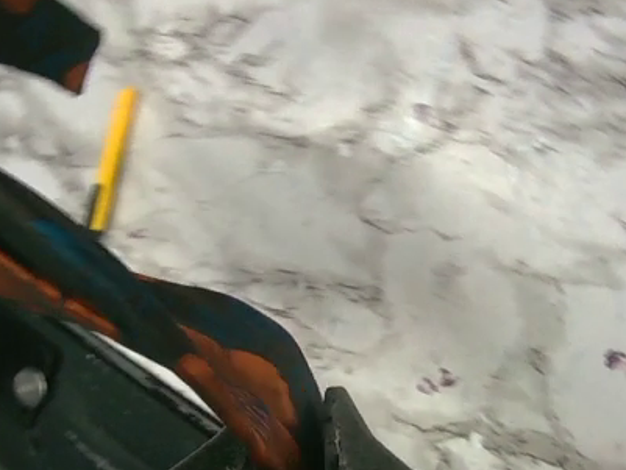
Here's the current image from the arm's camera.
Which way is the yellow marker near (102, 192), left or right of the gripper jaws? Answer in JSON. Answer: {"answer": "left"}
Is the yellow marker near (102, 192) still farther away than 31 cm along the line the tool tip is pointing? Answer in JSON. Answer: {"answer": false}
